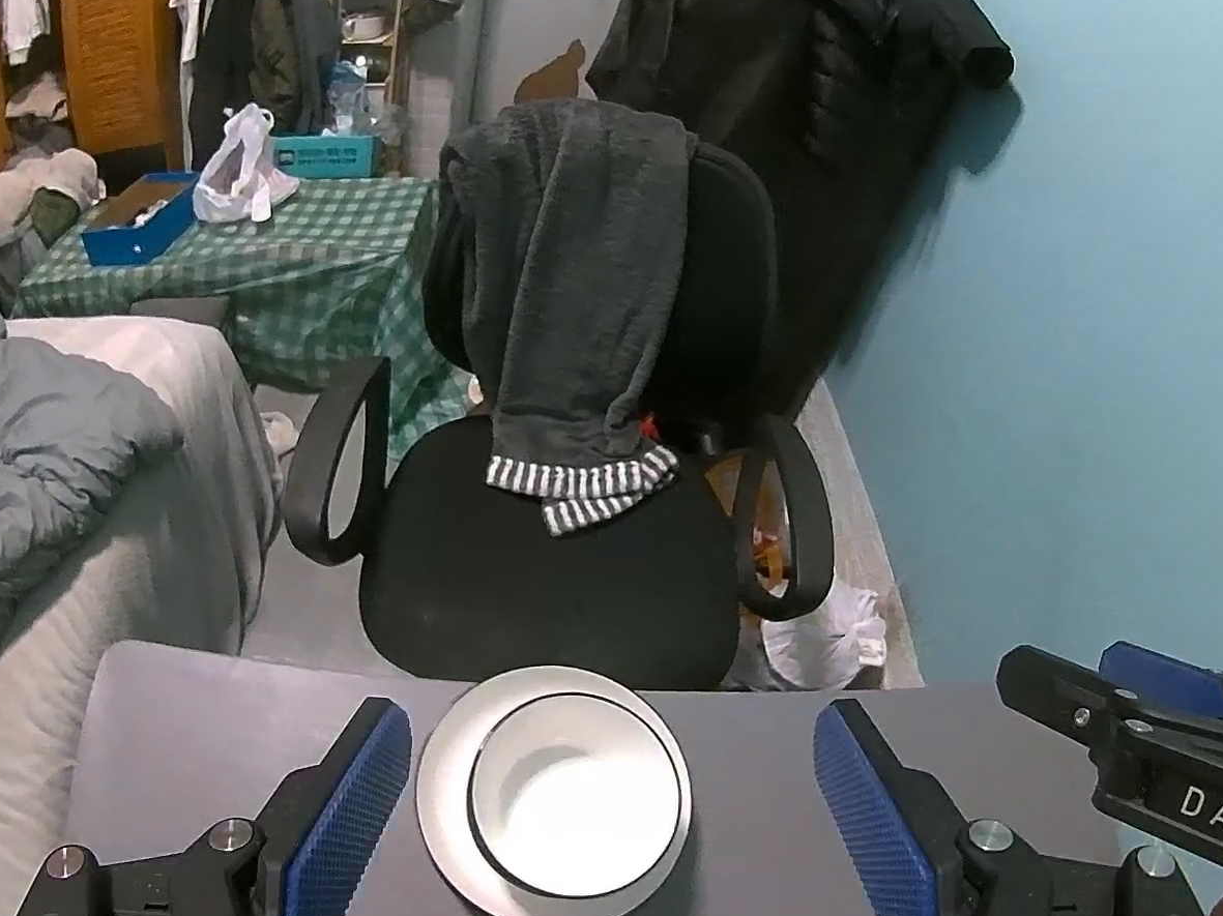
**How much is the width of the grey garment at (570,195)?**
~256 mm.

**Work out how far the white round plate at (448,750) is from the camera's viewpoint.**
~367 mm.

